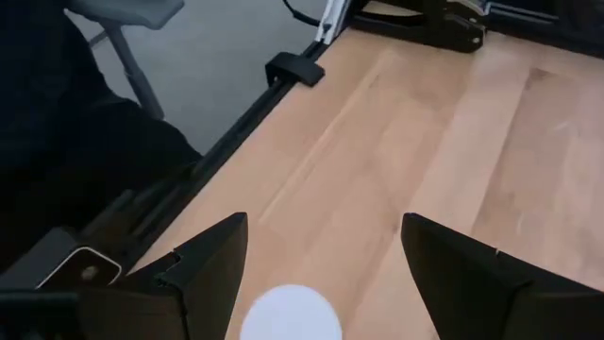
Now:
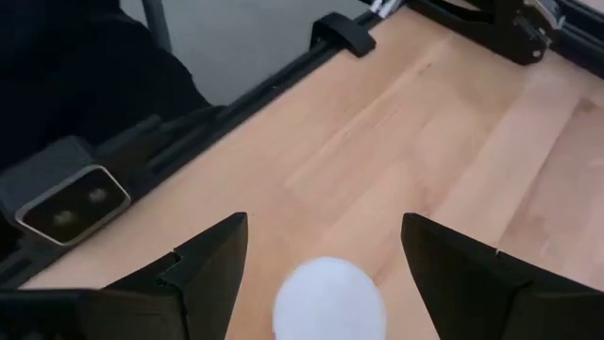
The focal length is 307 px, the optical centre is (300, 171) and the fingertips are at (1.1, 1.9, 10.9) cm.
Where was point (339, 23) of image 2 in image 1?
[287, 61]
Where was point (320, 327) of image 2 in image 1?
out of view
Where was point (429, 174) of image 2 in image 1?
[395, 178]
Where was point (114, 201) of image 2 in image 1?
[107, 273]
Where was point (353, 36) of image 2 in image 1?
[302, 69]
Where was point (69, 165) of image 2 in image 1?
[58, 255]
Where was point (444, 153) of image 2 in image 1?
[406, 155]
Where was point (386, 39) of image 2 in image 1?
[334, 63]
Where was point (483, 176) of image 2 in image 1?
[447, 167]
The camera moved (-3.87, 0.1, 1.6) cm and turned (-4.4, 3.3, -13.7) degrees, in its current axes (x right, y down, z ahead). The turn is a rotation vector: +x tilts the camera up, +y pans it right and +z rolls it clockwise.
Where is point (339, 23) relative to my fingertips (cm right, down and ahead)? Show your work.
Match in image 1: (287, 61)
Lens distortion: small
Corrected for the turn = (287, 61) rotated by (4.4, -3.3, 13.7) degrees = (299, 32)
Shift in x = 299 - 339 = -40 px
Pixels from centre = 299 - 300 = -1 px
Depth = (focal length * move right - pixels from centre * move ahead) / shift = (307 * (-3.87) - (-1) * 1.6) / (-40) = (-1188.09 - (-1.6)) / (-40) = -1186.49 / (-40) = 29.7 cm
Right of the camera = (x - centre x) * depth / focal length = (339 - 300) * 29.7 / 307 = 3.8 cm
Down from the camera = (y - centre y) * depth / focal length = (23 - 171) * 29.7 / 307 = -14.3 cm
From the fingertips = (right, down, depth) - fingertips = (3.8, -14.3, 29.7) - (1.1, 1.9, 10.9) = (2.7, -16.2, 18.8) cm
Is that point where the fingertips would close? no
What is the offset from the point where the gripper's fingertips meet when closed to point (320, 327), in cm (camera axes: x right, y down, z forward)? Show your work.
Match in image 1: out of view, so can't triangulate
Depth by eye: about 11.5 cm
Right of the camera = (x - centre x) * depth / focal length = (320 - 300) * 11.5 / 307 = 0.7 cm
Down from the camera = (y - centre y) * depth / focal length = (327 - 171) * 11.5 / 307 = 5.8 cm
From the fingertips = (right, down, depth) - fingertips = (0.7, 5.8, 11.5) - (1.1, 1.9, 10.9) = (-0.4, 3.9, 0.6) cm
Is that point where the fingertips would close? no
